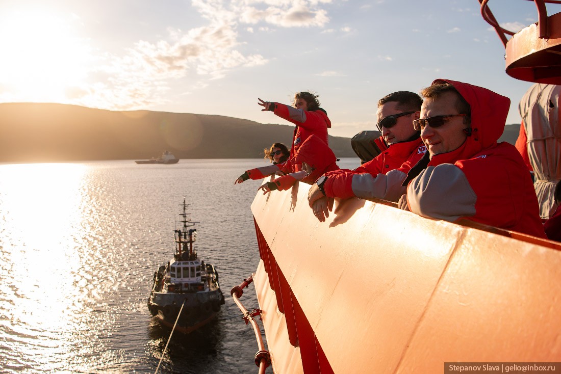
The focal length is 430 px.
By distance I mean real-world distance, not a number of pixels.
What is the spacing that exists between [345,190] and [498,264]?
5.61 ft

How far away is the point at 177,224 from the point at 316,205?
6633 centimetres

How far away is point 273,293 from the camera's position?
27.6ft

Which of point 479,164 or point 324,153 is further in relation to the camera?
point 324,153

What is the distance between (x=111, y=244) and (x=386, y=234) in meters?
62.6

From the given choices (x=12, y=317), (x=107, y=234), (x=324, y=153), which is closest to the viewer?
(x=324, y=153)

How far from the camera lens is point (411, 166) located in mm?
3498

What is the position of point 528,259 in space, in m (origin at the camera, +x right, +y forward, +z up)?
(0.75, 1.31, -0.22)

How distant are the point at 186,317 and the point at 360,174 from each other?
126 ft

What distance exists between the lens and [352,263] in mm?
2570

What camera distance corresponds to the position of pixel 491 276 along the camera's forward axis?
1.42 m

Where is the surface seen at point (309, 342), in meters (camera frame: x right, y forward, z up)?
(0.33, 4.79, -1.72)

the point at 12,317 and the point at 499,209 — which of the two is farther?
the point at 12,317

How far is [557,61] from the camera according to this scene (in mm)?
3428

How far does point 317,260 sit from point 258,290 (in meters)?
7.27

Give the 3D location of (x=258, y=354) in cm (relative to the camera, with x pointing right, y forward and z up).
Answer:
(-33, 646, -252)

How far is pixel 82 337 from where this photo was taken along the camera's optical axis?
34500 mm

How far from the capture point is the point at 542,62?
3428 mm

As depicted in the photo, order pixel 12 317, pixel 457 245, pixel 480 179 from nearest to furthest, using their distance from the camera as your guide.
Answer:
pixel 457 245
pixel 480 179
pixel 12 317

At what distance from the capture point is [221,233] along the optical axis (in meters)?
64.1

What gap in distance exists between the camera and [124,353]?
32.0 meters

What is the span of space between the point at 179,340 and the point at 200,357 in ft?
14.6

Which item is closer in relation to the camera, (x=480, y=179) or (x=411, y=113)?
(x=480, y=179)
